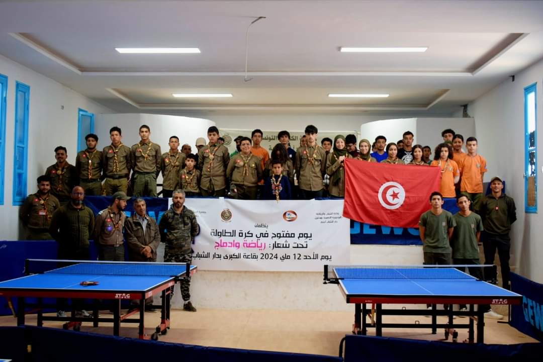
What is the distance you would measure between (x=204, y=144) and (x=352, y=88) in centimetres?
407

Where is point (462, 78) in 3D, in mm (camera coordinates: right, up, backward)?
(4318, 2321, -11430)

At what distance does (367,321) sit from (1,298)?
6087 mm

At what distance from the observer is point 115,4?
735cm

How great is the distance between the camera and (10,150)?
10.1 meters

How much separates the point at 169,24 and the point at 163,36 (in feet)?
2.53

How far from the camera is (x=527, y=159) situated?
32.8 feet

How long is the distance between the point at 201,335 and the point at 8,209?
5307mm

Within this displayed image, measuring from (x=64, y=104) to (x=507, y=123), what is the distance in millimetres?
10478

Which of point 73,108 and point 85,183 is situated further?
point 73,108

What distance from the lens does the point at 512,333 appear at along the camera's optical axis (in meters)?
7.49

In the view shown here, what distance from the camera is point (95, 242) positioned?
8.38m

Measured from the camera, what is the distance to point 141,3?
728 centimetres

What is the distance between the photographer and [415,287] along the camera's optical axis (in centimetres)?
591

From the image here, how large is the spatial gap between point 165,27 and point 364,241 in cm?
515

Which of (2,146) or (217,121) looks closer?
(2,146)

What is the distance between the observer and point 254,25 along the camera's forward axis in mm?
8266

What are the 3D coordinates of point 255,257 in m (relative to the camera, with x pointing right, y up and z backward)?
(-0.28, -1.37, -9.08)

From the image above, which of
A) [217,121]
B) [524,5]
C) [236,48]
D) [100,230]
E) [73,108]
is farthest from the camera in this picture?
[217,121]

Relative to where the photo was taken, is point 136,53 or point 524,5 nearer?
point 524,5

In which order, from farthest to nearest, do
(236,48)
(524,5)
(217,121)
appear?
(217,121), (236,48), (524,5)

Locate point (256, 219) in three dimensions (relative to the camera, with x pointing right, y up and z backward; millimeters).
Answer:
(-269, -706, -9172)

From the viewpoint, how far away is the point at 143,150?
10188 millimetres
